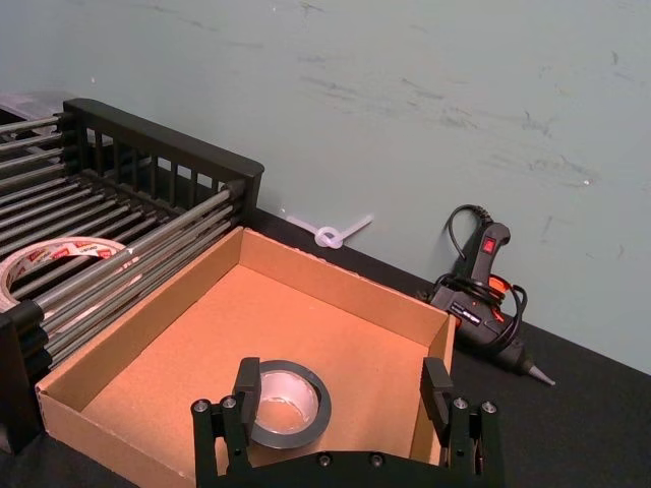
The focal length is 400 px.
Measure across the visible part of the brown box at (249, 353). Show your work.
Actual size: about 25.6 cm
Edges: (50, 374), (453, 332)
Size in pixels = sqrt((453 - 50)^2 + (374 - 332)^2) = 405 px
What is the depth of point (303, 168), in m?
0.425
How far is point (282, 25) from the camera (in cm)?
37.0
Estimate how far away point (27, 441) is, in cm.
20.6
